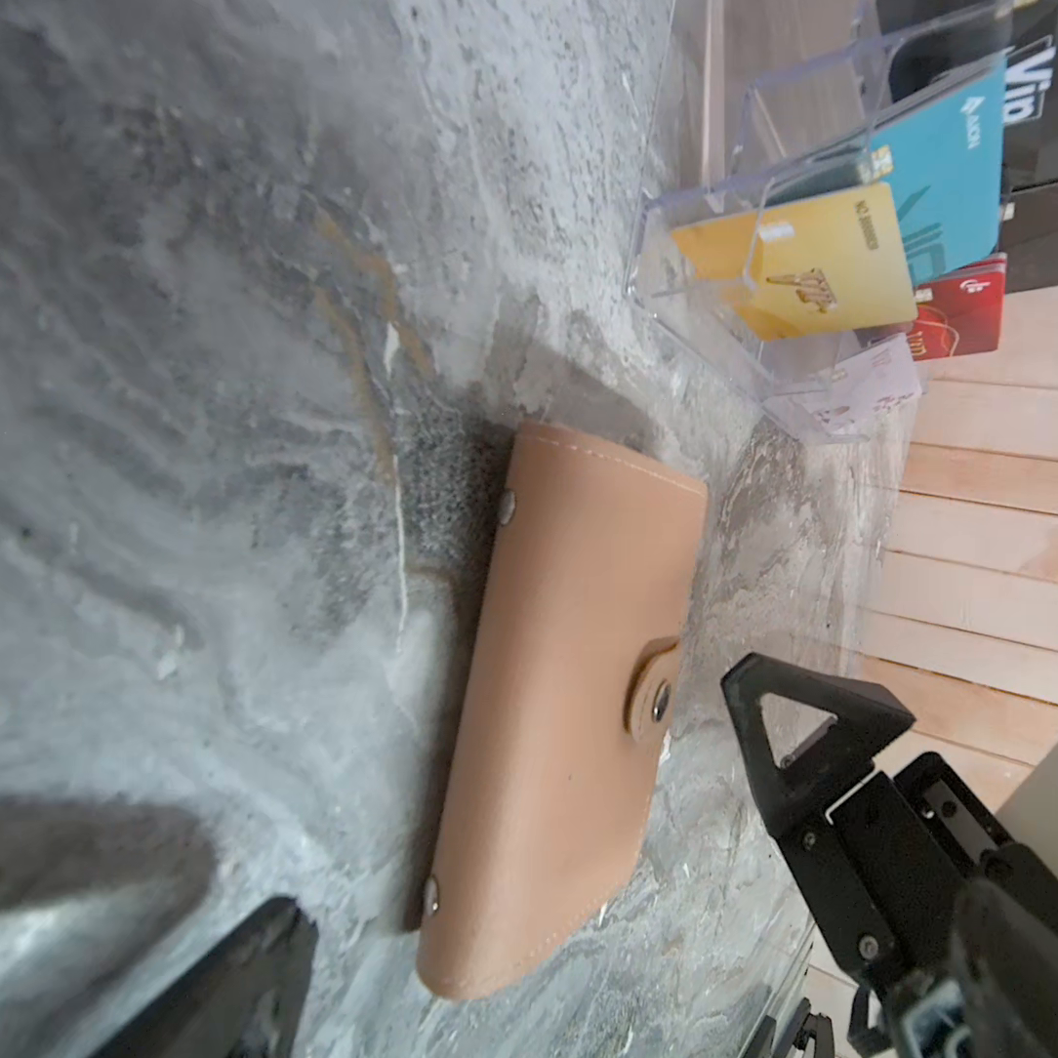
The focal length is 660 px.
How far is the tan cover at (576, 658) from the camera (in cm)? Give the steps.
Physical size: about 10.5 cm
Opposite edges: (512, 982), (618, 446)
Size in pixels = sqrt((618 - 512)^2 + (982 - 446)^2) = 546 px
Depth = focal length * physical size / size in pixels = 660 * 10.5 / 546 = 12.7 cm
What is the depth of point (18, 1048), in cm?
8.0
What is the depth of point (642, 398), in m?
0.183
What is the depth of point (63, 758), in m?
0.078
